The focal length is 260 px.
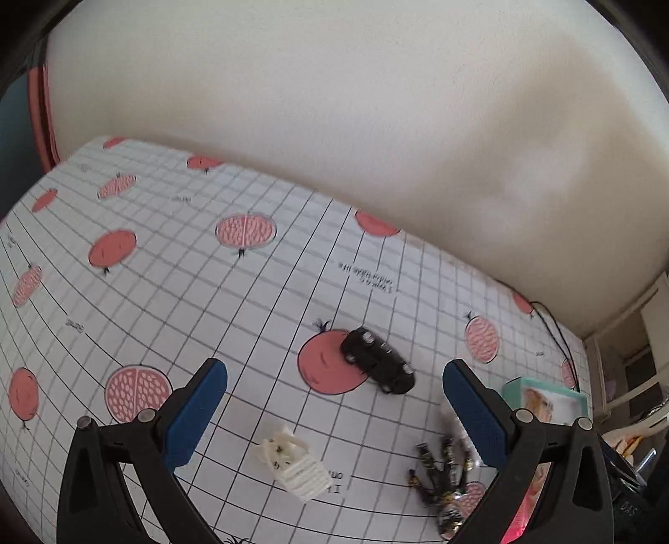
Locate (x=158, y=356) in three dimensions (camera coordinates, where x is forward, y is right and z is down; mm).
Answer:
(177, -150, 59)

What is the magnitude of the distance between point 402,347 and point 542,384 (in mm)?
216

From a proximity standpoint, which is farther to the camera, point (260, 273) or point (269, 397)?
point (260, 273)

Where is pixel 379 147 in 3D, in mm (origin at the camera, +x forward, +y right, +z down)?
(341, 68, -209)

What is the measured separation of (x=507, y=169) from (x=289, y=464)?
42.9 centimetres

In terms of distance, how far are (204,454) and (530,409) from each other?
0.352 meters

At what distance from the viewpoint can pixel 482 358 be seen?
0.267 metres

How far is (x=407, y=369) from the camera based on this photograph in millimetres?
198

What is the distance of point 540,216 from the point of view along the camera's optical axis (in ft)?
1.024

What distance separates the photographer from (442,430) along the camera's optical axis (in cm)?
20.6

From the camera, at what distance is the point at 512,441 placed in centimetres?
5.2

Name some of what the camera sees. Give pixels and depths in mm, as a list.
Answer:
- wall [376,126]: 316 mm
- worktop [188,293]: 218 mm

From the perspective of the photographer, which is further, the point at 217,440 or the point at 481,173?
the point at 481,173

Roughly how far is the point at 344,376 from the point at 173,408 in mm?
169

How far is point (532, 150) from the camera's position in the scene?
248mm

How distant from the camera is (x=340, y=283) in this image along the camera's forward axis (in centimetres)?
27.3

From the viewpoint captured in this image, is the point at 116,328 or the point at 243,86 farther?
the point at 243,86

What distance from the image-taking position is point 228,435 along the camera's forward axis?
0.161 metres
